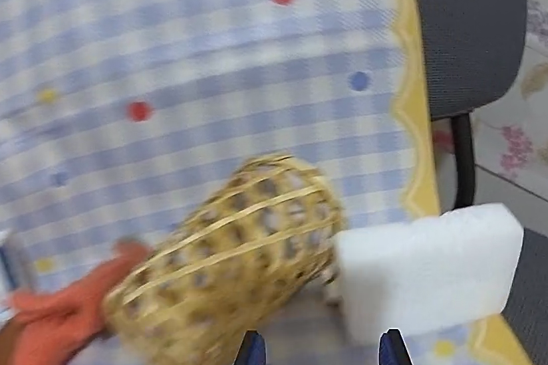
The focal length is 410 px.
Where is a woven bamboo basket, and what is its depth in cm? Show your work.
Location: (254, 243)
Edge pixels: (185, 219), (274, 310)
Apparent size = √((274 - 185)² + (310 - 219)²) = 127 px
Real size ≈ 6.9 cm
Distance from the camera = focal length × real size / apparent size = 410 × 6.9 / 127 = 22.3 cm
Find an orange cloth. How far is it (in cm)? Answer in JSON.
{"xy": [62, 322], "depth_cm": 20.4}
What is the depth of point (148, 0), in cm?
22.7
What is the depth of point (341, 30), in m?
0.263
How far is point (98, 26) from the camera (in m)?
0.225
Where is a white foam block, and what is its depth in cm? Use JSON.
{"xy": [431, 273], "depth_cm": 21.1}
